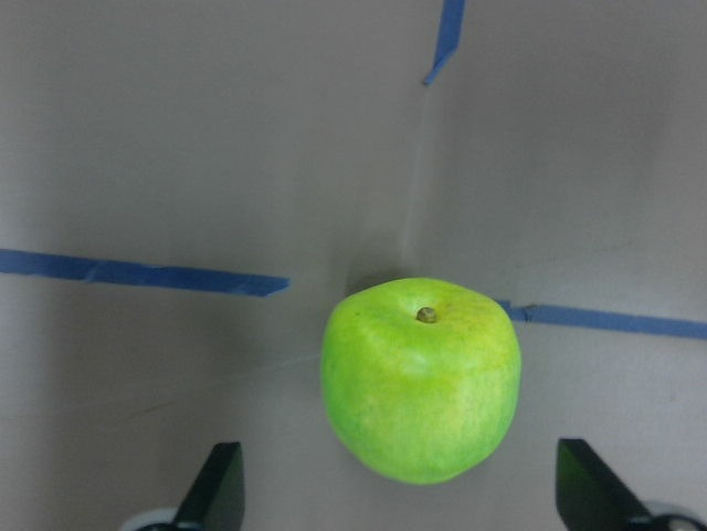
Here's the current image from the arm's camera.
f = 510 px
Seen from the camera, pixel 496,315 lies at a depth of 20 cm.
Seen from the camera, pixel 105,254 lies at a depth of 22 cm.
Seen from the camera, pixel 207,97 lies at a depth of 21 cm.
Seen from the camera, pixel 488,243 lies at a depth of 25 cm.
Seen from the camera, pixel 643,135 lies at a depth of 25 cm.
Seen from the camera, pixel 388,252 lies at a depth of 24 cm.
